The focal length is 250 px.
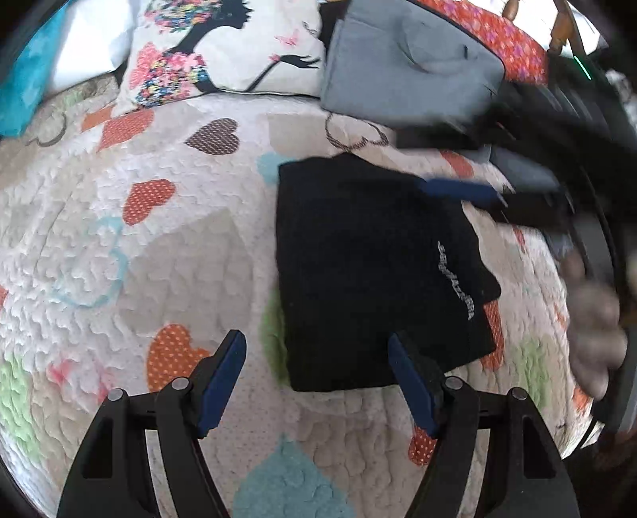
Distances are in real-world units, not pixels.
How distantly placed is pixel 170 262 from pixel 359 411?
0.589 ft

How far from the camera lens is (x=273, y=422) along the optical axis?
0.129 metres

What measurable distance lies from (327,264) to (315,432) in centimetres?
11.1

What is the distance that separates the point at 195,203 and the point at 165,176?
0.060 metres

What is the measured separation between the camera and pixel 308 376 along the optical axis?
0.133 metres

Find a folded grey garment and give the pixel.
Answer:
(406, 64)

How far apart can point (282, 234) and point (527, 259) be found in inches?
15.82

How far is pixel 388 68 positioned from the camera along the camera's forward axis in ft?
0.972

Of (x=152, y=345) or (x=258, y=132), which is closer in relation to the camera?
(x=152, y=345)

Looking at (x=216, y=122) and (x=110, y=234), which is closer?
(x=110, y=234)

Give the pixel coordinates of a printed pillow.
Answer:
(227, 48)

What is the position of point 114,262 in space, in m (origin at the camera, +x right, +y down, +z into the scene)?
(-0.171, -0.004, 0.155)

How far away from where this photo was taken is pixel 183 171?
0.728 feet

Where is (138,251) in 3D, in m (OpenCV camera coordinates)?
(-0.151, -0.014, 0.168)

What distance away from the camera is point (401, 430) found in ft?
0.459

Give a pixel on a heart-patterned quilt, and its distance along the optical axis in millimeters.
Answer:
(167, 255), 174 millimeters

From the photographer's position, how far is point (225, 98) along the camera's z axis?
302mm

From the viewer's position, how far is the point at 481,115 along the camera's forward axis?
0.097 m

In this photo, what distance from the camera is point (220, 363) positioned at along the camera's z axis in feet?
0.277
